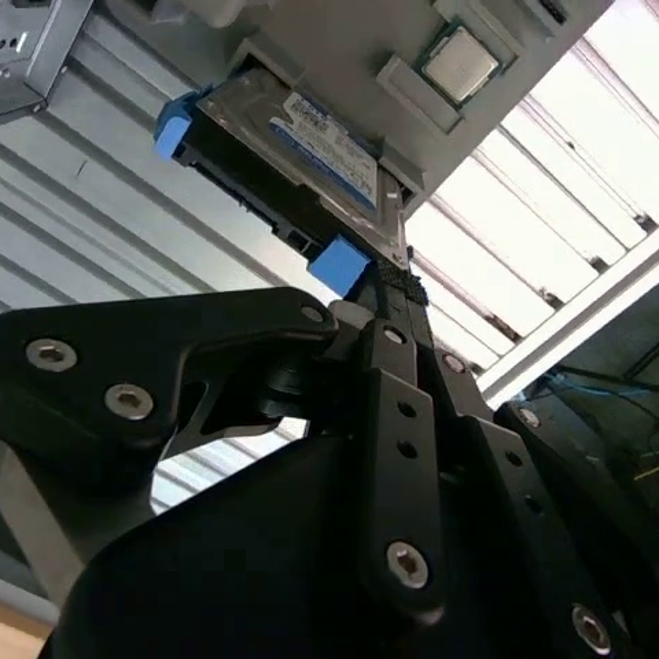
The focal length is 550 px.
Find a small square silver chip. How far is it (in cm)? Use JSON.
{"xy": [461, 62], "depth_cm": 30.2}
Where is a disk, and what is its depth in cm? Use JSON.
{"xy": [280, 137], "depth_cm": 22.2}
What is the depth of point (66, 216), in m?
0.382
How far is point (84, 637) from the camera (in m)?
0.049
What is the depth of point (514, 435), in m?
0.101
